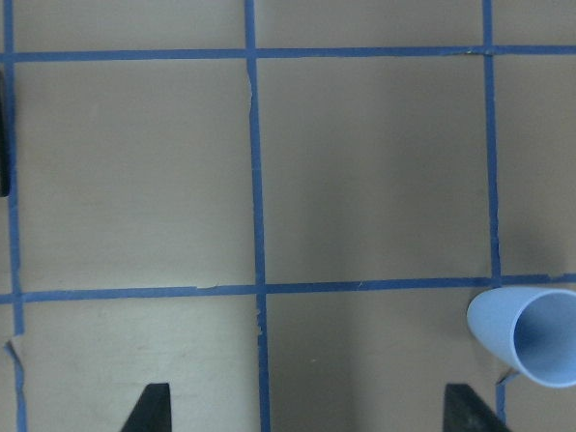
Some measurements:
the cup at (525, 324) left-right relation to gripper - right
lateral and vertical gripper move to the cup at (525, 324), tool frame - right: 24 cm, down: 7 cm
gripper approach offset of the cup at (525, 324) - 28 cm
